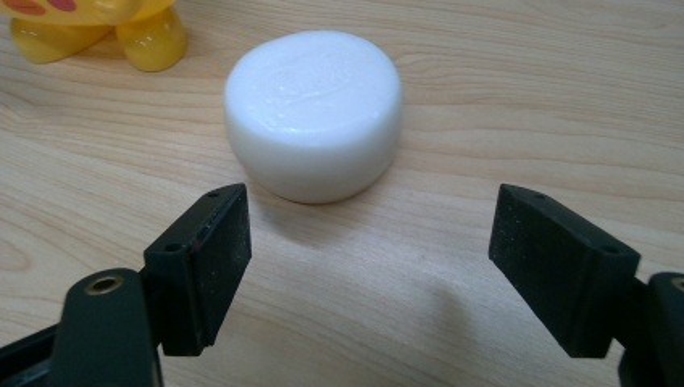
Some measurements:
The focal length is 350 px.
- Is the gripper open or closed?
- It is open.
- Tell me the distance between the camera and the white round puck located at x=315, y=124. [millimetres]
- 112 millimeters.
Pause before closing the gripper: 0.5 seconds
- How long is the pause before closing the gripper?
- The pause before closing the gripper is 0.5 seconds.
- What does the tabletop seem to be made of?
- Wood or wood-look laminate.
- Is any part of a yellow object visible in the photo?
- Yes, at the top left.
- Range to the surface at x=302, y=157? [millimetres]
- 112 millimeters.
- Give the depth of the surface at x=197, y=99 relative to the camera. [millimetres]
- 169 millimeters.
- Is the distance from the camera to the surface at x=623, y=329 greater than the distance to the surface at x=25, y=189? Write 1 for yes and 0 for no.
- 0
